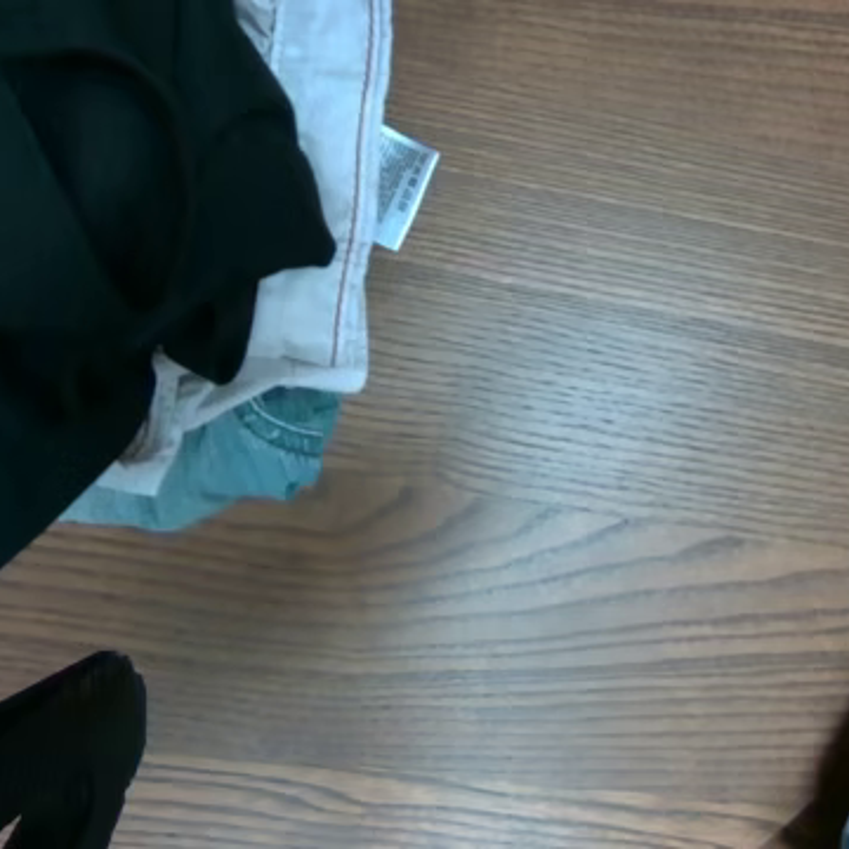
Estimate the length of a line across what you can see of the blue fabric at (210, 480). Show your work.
True size: about 8.6 cm
Edge pixels: (127, 525), (338, 413)
Size in pixels = sqrt((338 - 127)^2 + (525 - 413)^2) = 239 px
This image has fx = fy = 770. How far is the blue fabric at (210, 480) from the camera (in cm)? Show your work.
Distance from the camera = focal length * true size / size in pixels = 770 * 8.6 / 239 = 27.7 cm
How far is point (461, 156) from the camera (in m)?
0.318
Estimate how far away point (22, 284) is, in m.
0.164
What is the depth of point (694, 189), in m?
0.333
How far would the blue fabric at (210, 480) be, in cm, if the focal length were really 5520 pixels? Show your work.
Distance from the camera = focal length * true size / size in pixels = 5520 * 8.6 / 239 = 198.6 cm
